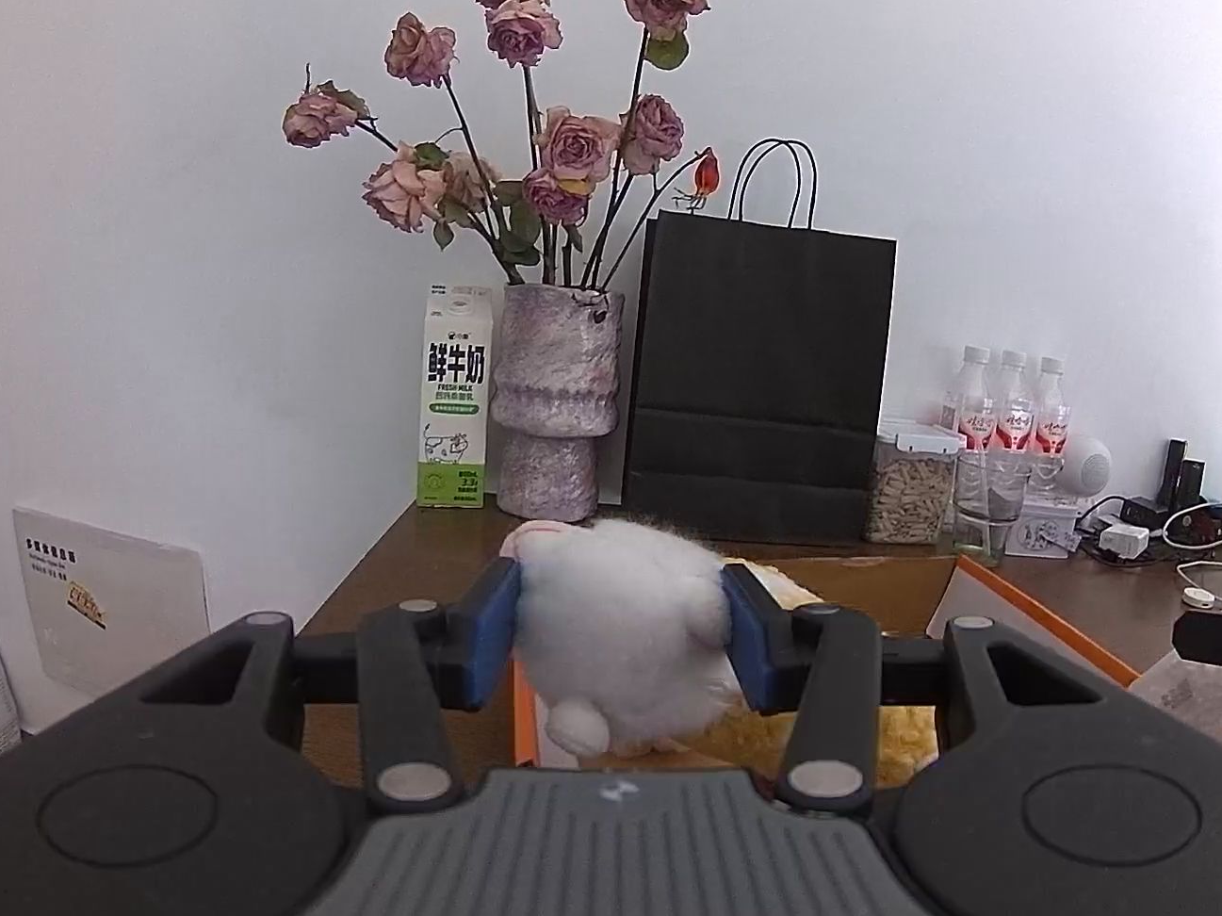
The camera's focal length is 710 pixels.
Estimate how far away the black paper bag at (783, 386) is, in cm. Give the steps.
Physical span: about 26.0 cm
Edge pixels: (632, 369), (880, 397)
Span in pixels = sqrt((880 - 632)^2 + (397 - 369)^2) = 250 px
Depth = focal length * physical span / span in pixels = 710 * 26.0 / 250 = 73.8 cm
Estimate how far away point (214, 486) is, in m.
0.836
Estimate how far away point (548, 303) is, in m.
0.682
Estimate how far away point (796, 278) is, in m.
0.699
